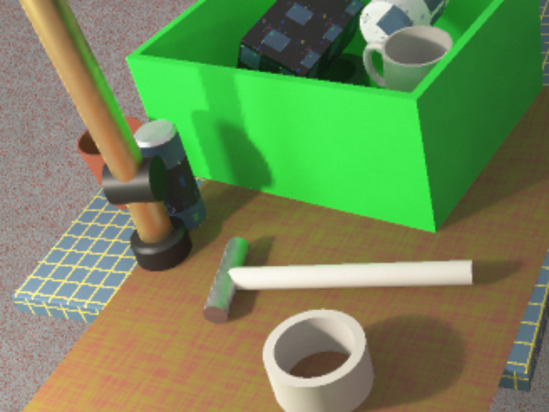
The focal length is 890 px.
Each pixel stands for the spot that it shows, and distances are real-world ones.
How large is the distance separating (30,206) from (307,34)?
66.66 inches

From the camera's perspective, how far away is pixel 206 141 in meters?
1.116

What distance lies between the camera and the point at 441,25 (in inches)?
46.07

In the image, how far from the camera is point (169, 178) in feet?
3.381

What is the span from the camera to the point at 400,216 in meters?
0.995

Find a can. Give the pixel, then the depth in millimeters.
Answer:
(178, 171), 1031 millimeters

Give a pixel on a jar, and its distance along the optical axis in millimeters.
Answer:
(405,2), 1041 millimeters

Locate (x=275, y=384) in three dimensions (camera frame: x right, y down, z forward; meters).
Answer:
(0.001, 0.163, 0.808)

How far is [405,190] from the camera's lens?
0.964 meters

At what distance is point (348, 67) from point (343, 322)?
1.618 ft

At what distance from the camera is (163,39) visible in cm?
113.5

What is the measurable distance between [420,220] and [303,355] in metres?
0.214

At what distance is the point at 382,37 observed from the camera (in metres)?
1.068

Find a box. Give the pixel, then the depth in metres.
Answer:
(302,30), 1.144 metres

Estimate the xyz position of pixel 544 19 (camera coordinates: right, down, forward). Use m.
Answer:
(0.383, -0.264, 1.286)

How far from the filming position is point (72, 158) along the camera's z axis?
9.201 feet
